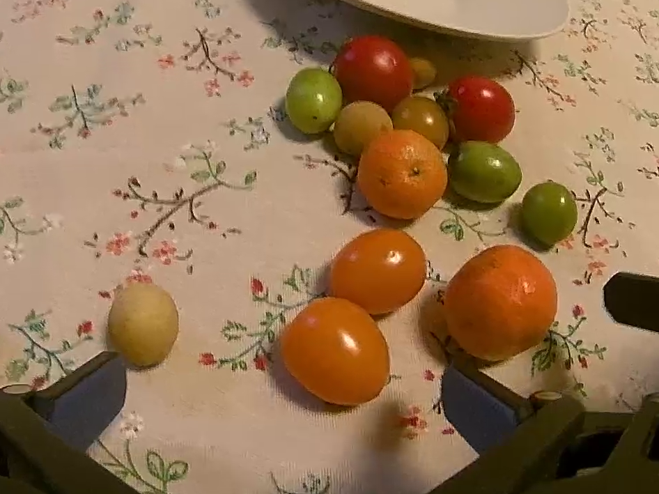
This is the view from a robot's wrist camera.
> Please check if the orange fruit located at 400,176's width goes beyond 0.09 meters. Answer yes or no.
no
> Please check if the smooth orange tomato located at 334,349's width goes beyond 0.07 meters. Answer yes or no.
no
> Between the orange fruit located at 400,176 and the red fruit located at 369,66, which is nearer the lens?
the orange fruit
> What depth does the camera see the smooth orange tomato located at 334,349 at?
0.157 meters
